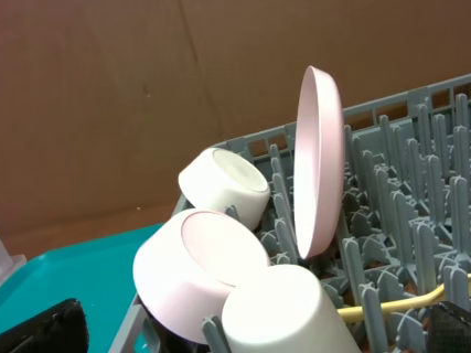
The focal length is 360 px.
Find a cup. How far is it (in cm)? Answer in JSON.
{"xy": [204, 254], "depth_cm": 27.7}
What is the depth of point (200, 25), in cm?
54.6
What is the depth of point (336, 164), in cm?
27.6
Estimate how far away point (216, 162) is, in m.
0.425
